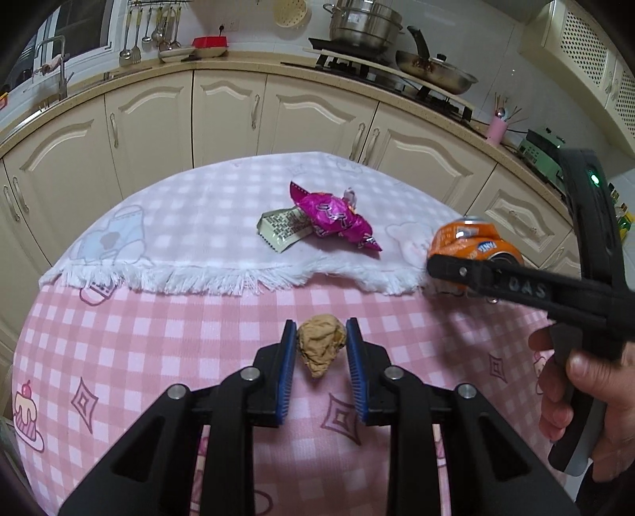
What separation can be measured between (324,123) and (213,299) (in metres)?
0.760

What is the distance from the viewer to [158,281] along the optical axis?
0.143m

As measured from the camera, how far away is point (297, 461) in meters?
0.097

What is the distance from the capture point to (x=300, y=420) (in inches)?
4.46

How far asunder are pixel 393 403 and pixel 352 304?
105 mm

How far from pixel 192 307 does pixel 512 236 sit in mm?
938

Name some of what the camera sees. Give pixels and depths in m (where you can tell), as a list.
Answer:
- crumpled brown paper ball (320, 344): 0.114 m
- white fringed cloth (191, 210): 0.195 m
- crumpled magenta wrapper (337, 218): 0.182 m
- sink (33, 116)
- pale printed packet (282, 228): 0.193 m
- pink checked tablecloth (159, 337): 0.121 m

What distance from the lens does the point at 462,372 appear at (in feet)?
0.492

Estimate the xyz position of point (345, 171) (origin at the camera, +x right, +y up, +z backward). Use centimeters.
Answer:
(3.3, 12.0, -29.7)

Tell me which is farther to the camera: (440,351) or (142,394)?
(440,351)

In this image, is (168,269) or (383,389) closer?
(383,389)

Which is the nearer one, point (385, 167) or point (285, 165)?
point (285, 165)

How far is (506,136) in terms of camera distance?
0.800m

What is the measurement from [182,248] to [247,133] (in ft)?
2.846

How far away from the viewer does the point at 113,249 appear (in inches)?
5.80

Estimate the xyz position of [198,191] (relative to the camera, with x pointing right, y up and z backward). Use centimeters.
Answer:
(-12.1, 7.3, -21.4)

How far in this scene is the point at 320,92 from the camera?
0.647 meters

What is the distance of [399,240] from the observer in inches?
8.99
